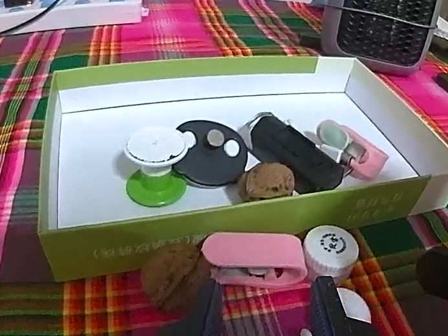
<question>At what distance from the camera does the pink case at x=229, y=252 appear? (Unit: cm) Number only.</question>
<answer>16.9</answer>
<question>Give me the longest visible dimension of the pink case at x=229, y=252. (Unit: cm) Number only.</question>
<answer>4.5</answer>
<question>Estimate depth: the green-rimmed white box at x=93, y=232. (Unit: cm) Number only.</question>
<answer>15.2</answer>
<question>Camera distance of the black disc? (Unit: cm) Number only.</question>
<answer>22.4</answer>
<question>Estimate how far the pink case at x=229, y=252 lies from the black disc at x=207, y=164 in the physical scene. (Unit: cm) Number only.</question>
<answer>7.0</answer>
